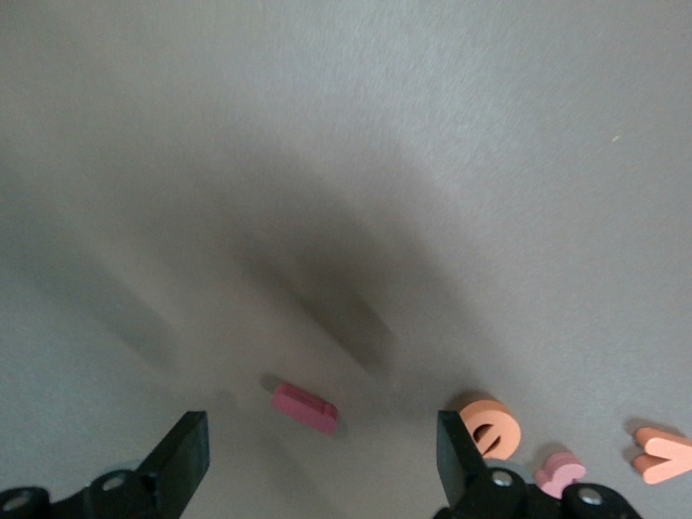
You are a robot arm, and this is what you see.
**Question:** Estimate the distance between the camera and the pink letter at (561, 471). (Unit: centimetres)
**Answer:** Maybe 17 cm.

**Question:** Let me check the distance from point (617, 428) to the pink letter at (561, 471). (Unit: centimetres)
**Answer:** They're about 3 cm apart.

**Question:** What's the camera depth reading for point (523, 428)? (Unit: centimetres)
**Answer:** Depth: 18 cm.

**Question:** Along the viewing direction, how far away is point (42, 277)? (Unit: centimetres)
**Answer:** That's 16 cm.

